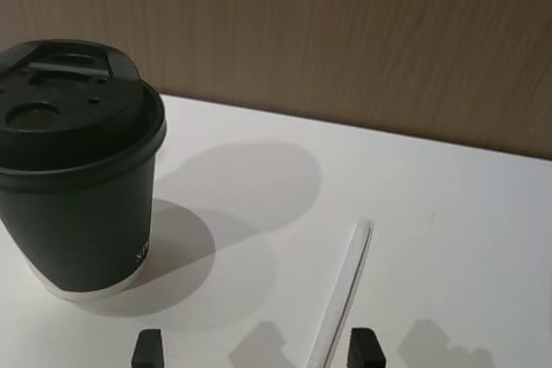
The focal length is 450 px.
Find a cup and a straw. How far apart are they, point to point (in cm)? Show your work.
Cup: pixel (64, 167), depth ≈ 16.6 cm
Straw: pixel (340, 302), depth ≈ 25.1 cm
Offset in the image plane ≈ 13.7 cm
Depth offset = 25.1 − 16.6 = 8.5 cm
Total distance = √(offset in the image plane² + depth offset²) = √(13.7² + 8.5²) = 16.1 cm
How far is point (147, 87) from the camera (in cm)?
20.0
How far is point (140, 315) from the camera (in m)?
0.23
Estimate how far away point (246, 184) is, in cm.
31.8
